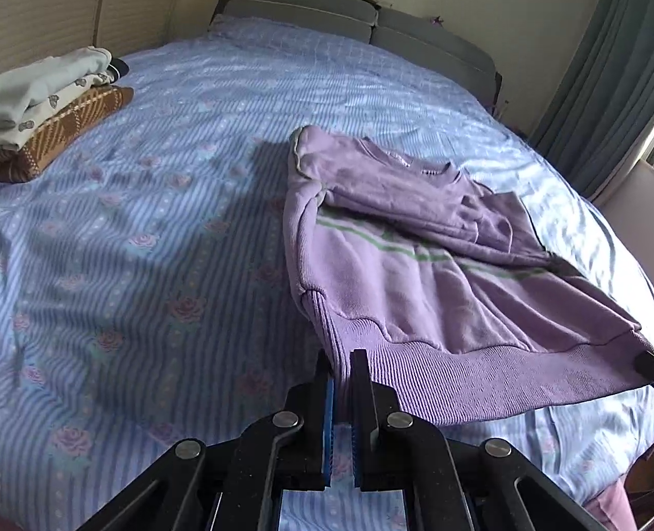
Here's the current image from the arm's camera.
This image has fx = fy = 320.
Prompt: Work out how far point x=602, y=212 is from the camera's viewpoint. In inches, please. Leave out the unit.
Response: 54.9

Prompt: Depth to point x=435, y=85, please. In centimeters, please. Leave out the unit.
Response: 130.2

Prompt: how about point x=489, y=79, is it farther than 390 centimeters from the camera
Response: No.

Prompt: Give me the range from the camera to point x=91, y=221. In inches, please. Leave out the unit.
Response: 8.4

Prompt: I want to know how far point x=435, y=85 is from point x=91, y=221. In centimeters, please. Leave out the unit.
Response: 155.6

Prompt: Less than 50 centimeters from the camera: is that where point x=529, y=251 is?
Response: Yes.

